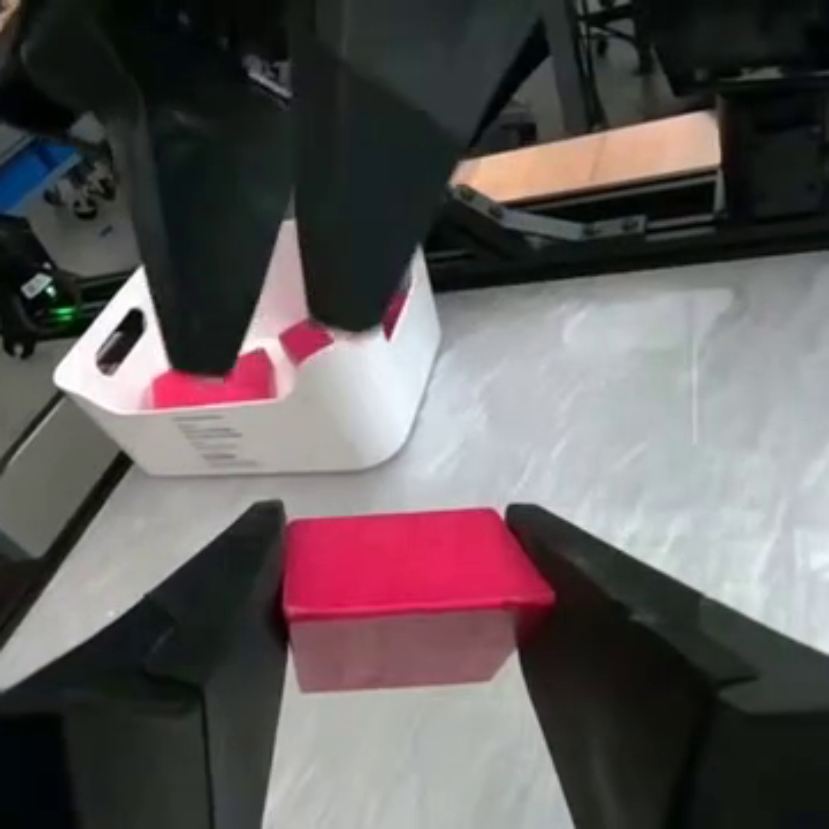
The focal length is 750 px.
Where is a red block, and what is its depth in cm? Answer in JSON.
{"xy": [404, 569], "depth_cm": 9.0}
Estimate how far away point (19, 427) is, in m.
2.196
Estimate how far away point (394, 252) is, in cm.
11.3
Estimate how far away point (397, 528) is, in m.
0.099
